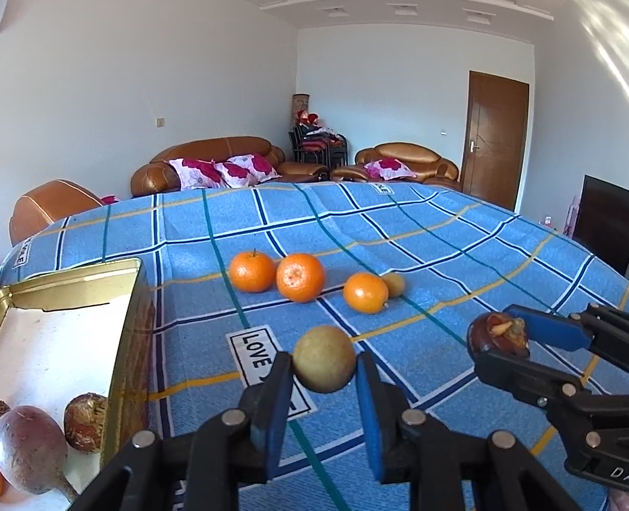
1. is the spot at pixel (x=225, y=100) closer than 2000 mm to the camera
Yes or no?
no
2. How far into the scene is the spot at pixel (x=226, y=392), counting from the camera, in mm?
175 mm
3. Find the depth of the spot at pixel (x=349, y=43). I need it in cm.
368.3 cm
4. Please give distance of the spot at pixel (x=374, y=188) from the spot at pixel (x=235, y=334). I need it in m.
0.385 m
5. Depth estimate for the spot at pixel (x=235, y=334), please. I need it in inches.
9.1 in
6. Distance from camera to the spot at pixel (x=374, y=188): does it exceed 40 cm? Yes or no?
yes
